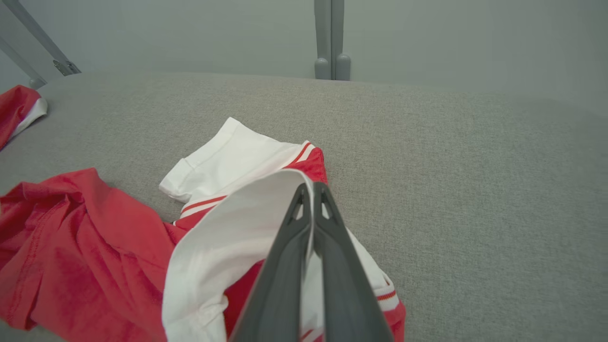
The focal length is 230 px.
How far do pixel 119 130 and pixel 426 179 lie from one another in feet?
1.25

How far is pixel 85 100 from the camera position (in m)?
0.38

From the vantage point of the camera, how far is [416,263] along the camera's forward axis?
0.594 ft

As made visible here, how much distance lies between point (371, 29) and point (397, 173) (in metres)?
0.45

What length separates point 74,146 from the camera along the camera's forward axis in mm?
302

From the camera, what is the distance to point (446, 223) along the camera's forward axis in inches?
7.81

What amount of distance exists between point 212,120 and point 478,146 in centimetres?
31.0

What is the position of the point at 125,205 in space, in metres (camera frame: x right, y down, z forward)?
(-0.148, 0.030, 0.190)

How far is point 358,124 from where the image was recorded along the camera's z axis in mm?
277

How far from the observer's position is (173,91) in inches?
14.15

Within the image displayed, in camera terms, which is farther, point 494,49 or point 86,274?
point 494,49

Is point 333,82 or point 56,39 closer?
point 333,82

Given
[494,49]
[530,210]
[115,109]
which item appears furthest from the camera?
[494,49]

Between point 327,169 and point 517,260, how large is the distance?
0.17 metres

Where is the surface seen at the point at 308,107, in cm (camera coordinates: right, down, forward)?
(0.7, -8.1, 30.4)

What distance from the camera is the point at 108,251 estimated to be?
169 mm

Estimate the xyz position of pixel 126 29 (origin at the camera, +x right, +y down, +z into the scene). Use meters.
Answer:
(-0.510, -0.403, 0.648)

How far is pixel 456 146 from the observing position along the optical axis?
24.7cm

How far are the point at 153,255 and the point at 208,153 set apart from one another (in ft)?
0.37

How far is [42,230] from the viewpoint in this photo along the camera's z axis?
0.18 m

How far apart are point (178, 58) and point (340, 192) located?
2.362 feet

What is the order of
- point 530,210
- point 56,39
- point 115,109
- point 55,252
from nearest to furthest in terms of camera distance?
point 55,252, point 530,210, point 115,109, point 56,39
